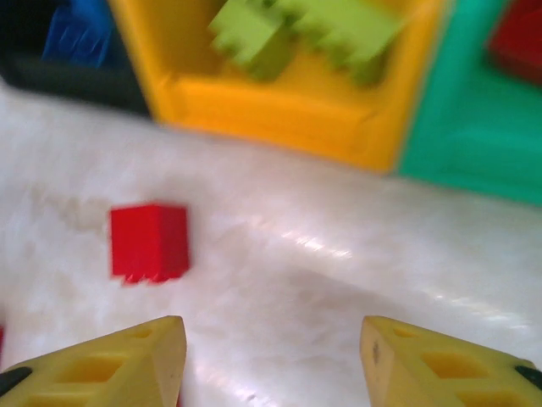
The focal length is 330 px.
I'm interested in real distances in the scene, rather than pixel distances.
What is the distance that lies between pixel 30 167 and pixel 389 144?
24.9 centimetres

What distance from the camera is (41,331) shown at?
0.751ft

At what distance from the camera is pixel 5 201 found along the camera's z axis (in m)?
0.247

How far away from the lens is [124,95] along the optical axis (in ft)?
0.572

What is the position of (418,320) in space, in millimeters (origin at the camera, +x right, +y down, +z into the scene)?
(73, 56, 163)

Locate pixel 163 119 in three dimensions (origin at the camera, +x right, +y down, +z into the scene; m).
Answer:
(-0.056, -0.045, 0.173)

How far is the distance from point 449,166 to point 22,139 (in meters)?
0.283

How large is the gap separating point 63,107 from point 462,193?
0.861ft

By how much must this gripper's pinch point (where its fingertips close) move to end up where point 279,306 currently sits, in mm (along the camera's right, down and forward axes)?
(4, 19, 90)

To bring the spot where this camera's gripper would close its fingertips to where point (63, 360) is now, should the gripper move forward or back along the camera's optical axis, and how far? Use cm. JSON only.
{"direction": "back", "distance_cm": 2.7}

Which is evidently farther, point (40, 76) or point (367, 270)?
point (40, 76)

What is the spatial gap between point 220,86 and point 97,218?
0.133m

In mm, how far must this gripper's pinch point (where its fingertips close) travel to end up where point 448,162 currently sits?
92

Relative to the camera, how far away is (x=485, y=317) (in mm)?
155

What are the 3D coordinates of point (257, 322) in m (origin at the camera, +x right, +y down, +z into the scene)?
(-0.007, 0.065, 0.186)

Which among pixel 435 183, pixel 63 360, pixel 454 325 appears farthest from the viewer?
pixel 454 325

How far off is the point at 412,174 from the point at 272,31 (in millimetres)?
93

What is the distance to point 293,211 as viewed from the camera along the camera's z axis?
18.5 cm

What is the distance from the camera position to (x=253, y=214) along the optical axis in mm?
191

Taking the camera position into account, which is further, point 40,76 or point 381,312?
point 40,76

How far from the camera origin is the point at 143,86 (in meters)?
0.161

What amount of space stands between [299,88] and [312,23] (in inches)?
1.49

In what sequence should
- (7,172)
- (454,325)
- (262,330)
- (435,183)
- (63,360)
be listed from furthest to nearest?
(7,172) > (262,330) > (454,325) > (435,183) > (63,360)

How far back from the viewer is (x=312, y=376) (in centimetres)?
17.6

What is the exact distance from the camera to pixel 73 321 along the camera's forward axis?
0.222 m

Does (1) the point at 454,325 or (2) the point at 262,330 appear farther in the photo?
(2) the point at 262,330

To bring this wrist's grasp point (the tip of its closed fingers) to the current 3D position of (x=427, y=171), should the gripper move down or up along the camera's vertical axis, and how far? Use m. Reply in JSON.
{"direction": "up", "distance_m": 0.050}
